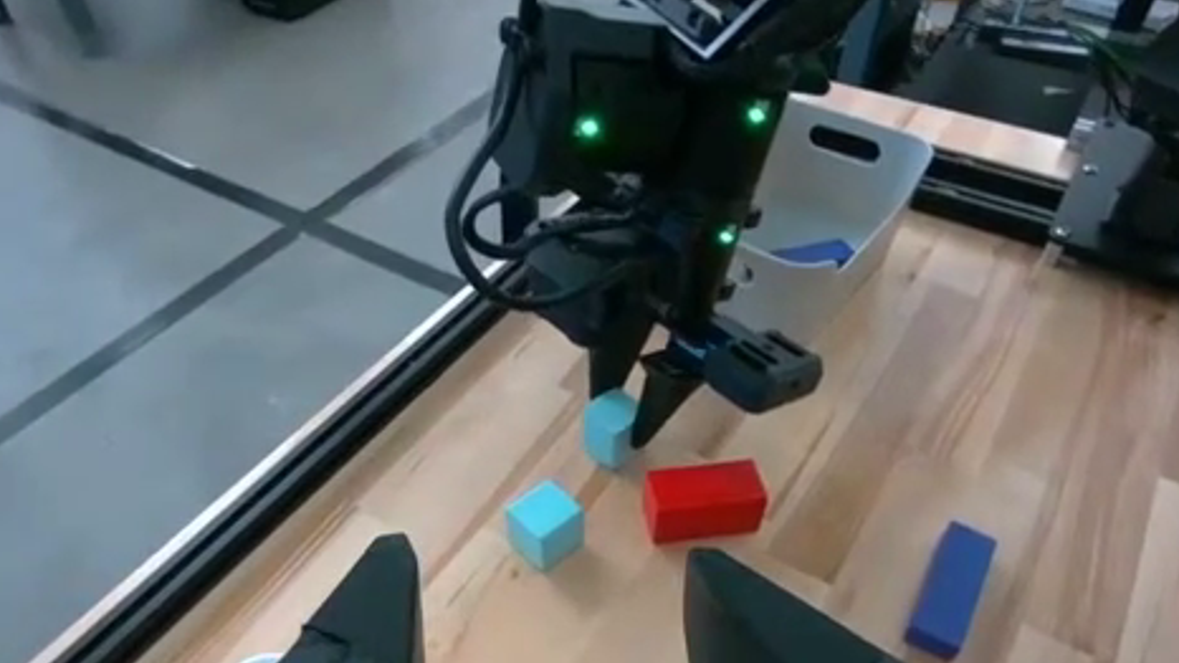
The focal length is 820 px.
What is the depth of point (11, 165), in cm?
242.2
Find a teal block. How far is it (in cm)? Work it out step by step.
Pixel: (540, 514)
Endpoints: (513, 547), (578, 503)
Apparent size = sqrt((578 - 513)^2 + (547 - 503)^2) = 78 px
Real size ≈ 4.2 cm
Distance from the camera = focal length * real size / apparent size = 820 * 4.2 / 78 = 44.2 cm
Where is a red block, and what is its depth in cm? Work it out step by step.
Pixel: (704, 499)
Endpoints: (647, 508), (765, 494)
Apparent size = sqrt((765 - 647)^2 + (508 - 494)^2) = 119 px
Real size ≈ 6.3 cm
Distance from the camera = focal length * real size / apparent size = 820 * 6.3 / 119 = 43.4 cm
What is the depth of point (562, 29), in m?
0.300
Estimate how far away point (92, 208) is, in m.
2.271
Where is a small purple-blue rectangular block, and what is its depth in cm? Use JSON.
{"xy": [962, 557], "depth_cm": 42.2}
